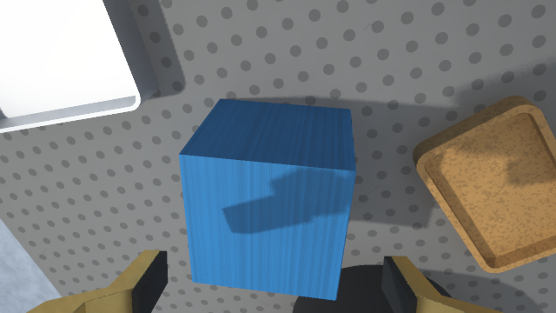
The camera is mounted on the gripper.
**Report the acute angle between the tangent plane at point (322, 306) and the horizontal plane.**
86°

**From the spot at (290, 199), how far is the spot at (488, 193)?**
12.1 cm

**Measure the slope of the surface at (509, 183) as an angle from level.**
0°

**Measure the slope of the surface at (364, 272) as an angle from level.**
85°

